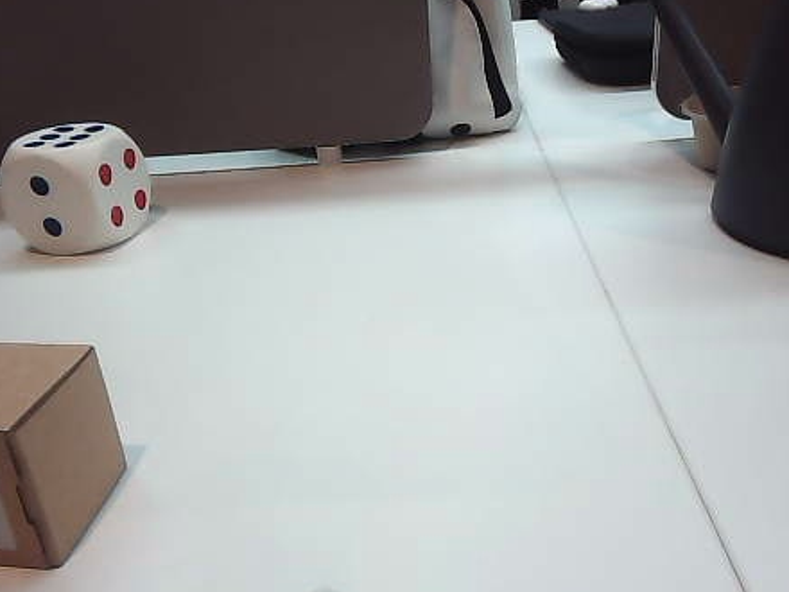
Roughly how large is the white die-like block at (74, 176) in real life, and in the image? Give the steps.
Physical span: about 10.4 cm
Edge pixels: (70, 123), (80, 252)
Apparent span = sqrt((80 - 70)^2 + (252 - 123)^2) = 129 px
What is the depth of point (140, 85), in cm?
72.6
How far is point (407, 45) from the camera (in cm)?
70.7
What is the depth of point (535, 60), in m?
1.118
